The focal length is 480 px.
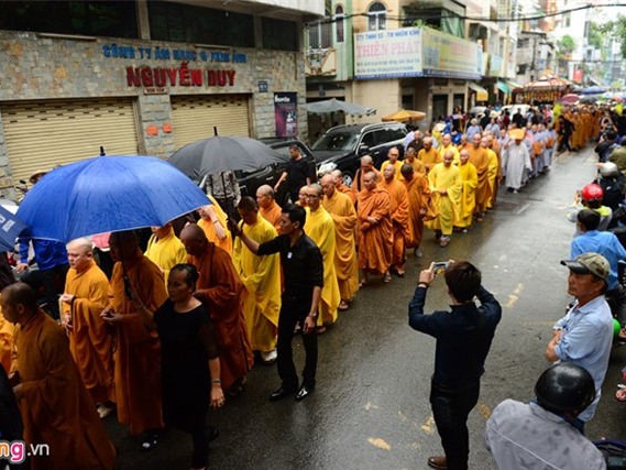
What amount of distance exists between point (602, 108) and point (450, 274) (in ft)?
104

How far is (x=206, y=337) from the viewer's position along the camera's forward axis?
317cm

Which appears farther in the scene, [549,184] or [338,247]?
[549,184]

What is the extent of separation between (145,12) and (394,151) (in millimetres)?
7758

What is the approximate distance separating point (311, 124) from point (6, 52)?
13139mm

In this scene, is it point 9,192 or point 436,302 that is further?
point 9,192

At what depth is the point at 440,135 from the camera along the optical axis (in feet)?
52.8

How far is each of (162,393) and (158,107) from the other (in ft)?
34.6

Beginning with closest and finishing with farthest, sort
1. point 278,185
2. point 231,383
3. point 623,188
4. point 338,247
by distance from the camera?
point 231,383, point 338,247, point 623,188, point 278,185

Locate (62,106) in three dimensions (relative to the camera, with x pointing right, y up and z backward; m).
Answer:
(-5.55, 2.85, -10.59)

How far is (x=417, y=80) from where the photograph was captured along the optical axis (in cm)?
2339

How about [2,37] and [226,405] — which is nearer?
[226,405]

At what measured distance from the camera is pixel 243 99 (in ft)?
50.9

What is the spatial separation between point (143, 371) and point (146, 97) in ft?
33.0

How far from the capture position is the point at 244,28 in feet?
49.6

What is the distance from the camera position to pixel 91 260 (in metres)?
4.06

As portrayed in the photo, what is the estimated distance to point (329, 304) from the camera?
5705 mm

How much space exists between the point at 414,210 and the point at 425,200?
343 millimetres

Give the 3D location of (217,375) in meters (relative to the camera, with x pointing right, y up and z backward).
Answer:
(-0.65, -0.95, -3.25)

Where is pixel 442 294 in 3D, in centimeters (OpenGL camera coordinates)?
(179, -82, -666)

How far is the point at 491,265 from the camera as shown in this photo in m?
7.70

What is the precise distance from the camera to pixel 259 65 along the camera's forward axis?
15.6m

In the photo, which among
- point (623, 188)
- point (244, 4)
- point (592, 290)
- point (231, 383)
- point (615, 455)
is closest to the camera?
point (615, 455)
